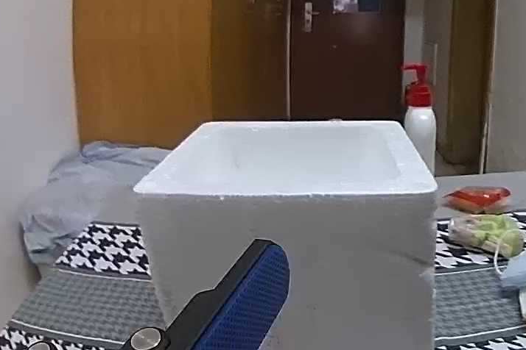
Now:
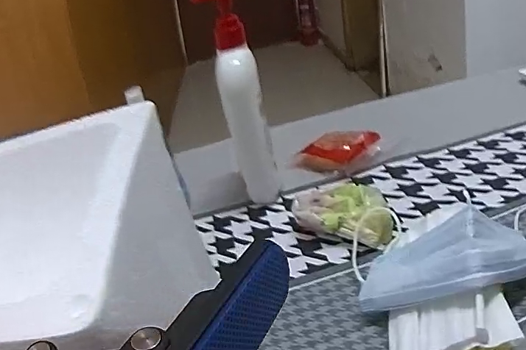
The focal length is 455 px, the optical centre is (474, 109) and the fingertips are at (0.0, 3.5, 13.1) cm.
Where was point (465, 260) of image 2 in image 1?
out of view
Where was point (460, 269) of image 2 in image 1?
out of view
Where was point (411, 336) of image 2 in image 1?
out of view
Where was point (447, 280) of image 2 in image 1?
out of view
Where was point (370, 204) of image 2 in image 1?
[509, 227]
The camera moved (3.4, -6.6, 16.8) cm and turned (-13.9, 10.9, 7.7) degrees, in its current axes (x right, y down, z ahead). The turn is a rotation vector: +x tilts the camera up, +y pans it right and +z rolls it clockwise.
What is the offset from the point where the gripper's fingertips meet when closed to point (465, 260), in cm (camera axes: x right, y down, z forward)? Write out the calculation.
Same point in image 1: out of view, so can't triangulate
Depth by eye ≈ 25.1 cm
Right of the camera ≈ -0.5 cm
Down from the camera ≈ 8.7 cm
From the fingertips = (right, down, depth) − fingertips = (-0.5, 8.7, 25.1) − (0.0, 3.5, 13.1) = (-0.5, 5.2, 12.0) cm
Would closing now pinch that exact spot? no
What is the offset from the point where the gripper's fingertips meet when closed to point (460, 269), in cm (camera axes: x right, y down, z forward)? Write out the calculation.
Same point in image 1: out of view, so can't triangulate
Depth by eye ≈ 25.0 cm
Right of the camera ≈ -0.8 cm
Down from the camera ≈ 9.2 cm
From the fingertips = (right, down, depth) − fingertips = (-0.8, 9.2, 25.0) − (0.0, 3.5, 13.1) = (-0.8, 5.7, 11.9) cm
Would closing now pinch that exact spot? no
